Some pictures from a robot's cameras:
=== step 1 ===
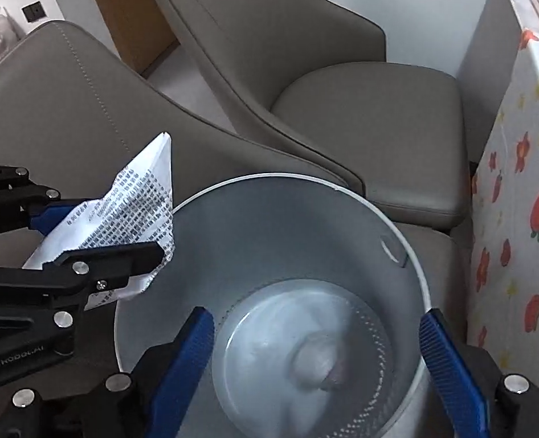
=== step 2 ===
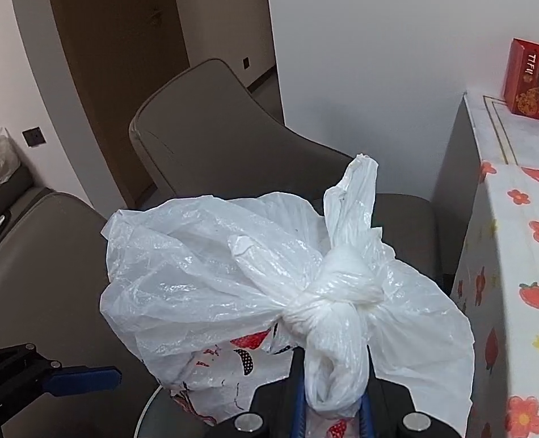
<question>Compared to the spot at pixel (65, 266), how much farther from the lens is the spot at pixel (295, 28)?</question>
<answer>0.408 meters</answer>
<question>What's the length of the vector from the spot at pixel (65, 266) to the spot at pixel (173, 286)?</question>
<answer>0.314 meters</answer>
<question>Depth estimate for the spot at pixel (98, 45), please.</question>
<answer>1.420 meters</answer>
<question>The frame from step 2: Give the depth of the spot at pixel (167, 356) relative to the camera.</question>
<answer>0.129 meters</answer>
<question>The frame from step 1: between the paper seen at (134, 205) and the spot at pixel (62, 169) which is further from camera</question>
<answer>The spot at pixel (62, 169)</answer>
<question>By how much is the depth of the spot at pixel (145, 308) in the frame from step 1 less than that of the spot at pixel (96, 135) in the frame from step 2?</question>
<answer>1.282 meters</answer>
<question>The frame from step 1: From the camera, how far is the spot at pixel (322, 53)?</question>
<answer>0.780 meters</answer>
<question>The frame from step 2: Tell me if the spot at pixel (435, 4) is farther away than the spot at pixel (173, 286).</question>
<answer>Yes</answer>
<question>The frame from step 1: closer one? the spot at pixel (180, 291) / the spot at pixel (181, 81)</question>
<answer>The spot at pixel (180, 291)</answer>
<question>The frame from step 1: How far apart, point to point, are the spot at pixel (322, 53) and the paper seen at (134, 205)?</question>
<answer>0.764 meters</answer>
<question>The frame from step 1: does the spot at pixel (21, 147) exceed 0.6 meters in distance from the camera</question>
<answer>No</answer>
